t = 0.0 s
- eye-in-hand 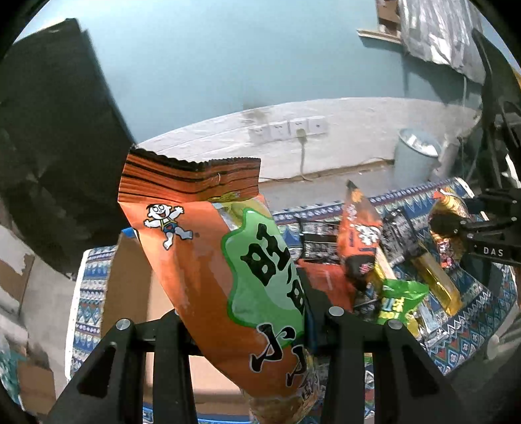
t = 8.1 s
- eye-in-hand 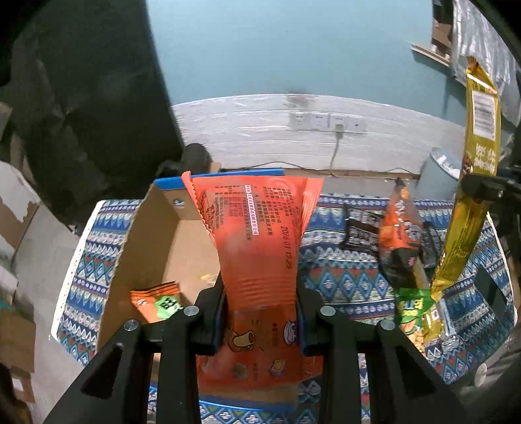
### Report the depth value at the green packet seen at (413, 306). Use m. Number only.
0.208

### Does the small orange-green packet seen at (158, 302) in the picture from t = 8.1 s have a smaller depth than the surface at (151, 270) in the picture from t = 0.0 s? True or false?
true

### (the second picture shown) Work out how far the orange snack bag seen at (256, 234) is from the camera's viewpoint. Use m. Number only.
0.096

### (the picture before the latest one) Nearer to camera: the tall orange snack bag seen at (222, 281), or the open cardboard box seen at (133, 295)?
tall orange snack bag

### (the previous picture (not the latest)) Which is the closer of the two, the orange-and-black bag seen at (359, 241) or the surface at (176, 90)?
orange-and-black bag seen at (359, 241)

